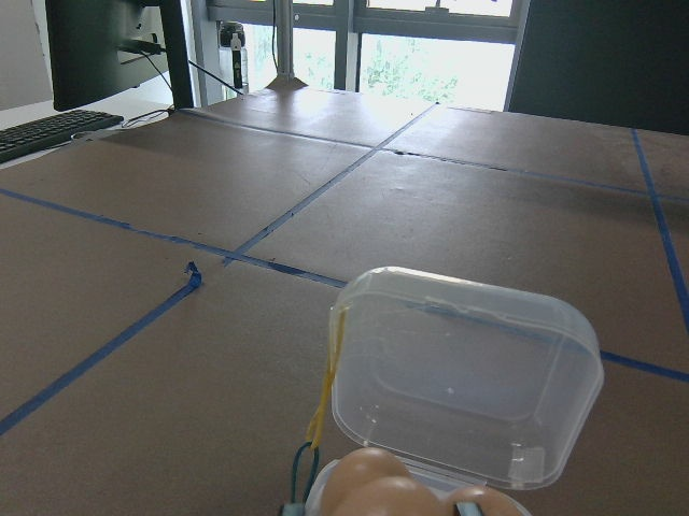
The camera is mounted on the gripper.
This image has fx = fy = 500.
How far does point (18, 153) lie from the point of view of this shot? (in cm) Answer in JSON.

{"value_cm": 100.0}

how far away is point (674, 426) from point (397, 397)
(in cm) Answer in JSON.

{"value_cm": 20.9}

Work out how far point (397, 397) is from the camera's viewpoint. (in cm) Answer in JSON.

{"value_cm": 23.4}

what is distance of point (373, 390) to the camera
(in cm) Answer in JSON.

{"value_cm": 23.2}

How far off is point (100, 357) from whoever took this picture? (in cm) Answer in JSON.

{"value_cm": 35.4}

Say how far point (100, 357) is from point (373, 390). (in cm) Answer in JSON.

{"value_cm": 22.2}

